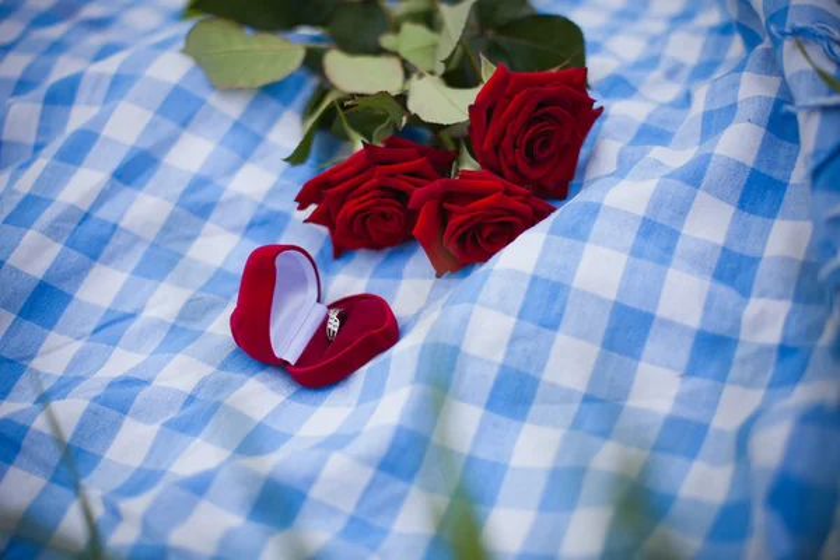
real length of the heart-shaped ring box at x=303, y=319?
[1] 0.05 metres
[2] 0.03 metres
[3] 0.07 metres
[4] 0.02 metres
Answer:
[3]
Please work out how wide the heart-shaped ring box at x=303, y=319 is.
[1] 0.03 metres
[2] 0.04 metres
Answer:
[2]
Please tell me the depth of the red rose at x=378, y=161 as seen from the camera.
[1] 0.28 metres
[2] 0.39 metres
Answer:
[2]
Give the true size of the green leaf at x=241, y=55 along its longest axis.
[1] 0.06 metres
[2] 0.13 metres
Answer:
[1]
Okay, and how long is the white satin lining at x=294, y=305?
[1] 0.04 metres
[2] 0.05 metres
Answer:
[2]
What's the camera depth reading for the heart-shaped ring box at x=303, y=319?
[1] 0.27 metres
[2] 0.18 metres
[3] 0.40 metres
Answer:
[3]
